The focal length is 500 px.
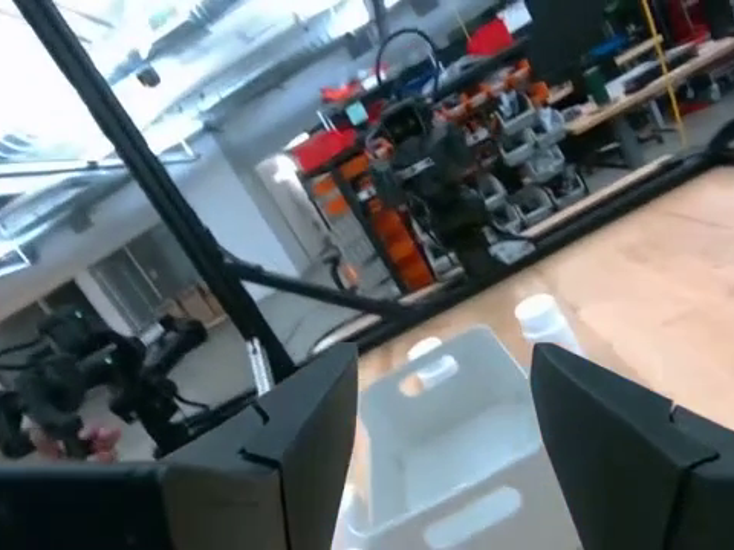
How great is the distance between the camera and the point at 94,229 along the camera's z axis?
16.049 feet

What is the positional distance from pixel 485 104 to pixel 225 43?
10.099 feet

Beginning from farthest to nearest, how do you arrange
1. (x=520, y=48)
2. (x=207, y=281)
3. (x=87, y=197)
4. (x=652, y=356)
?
(x=87, y=197) > (x=520, y=48) > (x=207, y=281) > (x=652, y=356)

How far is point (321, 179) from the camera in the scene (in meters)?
2.712

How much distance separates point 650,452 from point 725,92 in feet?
16.474

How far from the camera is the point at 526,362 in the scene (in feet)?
1.621

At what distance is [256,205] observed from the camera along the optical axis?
16.589 ft

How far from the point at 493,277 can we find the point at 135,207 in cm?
485.5

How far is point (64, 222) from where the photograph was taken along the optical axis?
15.940 feet

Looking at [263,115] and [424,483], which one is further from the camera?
[263,115]

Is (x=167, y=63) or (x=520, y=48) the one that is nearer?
(x=520, y=48)

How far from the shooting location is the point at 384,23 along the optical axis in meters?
4.394

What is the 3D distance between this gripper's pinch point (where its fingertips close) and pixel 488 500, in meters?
0.213

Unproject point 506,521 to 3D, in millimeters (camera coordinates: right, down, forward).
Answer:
(78, 138, 271)

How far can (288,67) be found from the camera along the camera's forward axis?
4.807 m

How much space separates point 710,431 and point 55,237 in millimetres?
5683

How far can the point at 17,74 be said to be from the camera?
12.229 feet

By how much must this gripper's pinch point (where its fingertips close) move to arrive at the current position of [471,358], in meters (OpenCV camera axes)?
(0.079, 0.057, 0.337)

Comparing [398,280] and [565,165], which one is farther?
[398,280]

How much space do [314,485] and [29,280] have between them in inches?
227.28

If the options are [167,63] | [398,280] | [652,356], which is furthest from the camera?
[167,63]

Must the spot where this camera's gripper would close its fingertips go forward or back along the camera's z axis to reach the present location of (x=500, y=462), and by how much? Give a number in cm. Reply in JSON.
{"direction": "forward", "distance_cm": 27.4}

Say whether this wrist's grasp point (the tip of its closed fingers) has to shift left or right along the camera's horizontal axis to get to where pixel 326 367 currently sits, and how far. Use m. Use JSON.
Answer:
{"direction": "left", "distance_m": 0.024}

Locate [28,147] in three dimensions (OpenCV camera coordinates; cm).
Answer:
(-278.1, -105.1, 420.0)

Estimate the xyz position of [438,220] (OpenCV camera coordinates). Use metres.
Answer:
(0.104, -0.079, 0.714)

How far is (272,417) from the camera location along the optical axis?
0.230ft

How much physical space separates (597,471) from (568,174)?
7.694 ft
